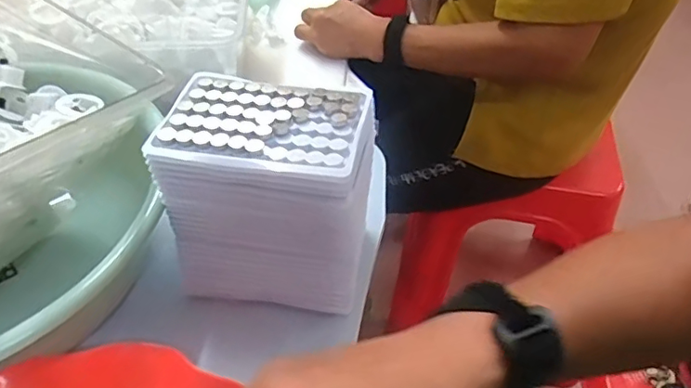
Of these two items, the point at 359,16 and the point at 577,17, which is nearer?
the point at 577,17

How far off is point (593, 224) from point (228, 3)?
654mm

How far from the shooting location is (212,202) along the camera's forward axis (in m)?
0.36

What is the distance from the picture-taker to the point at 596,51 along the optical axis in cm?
69.5

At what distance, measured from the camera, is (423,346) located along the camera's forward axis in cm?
22.8

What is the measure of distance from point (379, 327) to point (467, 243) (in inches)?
14.55

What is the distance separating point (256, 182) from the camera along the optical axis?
0.34 meters

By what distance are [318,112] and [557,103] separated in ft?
1.60

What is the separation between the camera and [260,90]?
386 mm

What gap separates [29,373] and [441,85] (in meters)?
0.60

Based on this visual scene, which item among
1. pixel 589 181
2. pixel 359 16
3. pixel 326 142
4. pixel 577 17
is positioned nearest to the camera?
pixel 326 142

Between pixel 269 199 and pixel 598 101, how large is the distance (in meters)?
0.59

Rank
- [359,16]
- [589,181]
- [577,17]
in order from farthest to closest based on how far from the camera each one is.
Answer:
[589,181], [359,16], [577,17]

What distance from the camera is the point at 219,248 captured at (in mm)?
392

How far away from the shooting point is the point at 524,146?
0.78 metres

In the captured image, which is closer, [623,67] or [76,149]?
[76,149]

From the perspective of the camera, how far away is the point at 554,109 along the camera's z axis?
75.2 centimetres

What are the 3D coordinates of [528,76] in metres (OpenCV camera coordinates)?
(0.223, -0.144, 0.682)

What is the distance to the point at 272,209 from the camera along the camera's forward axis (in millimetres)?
357

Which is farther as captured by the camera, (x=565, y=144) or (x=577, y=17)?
(x=565, y=144)

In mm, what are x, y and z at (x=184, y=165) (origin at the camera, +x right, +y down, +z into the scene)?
(-99, -17, 344)

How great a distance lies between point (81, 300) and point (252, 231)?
0.11 m

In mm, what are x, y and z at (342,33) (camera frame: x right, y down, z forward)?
(-4, -215, 750)
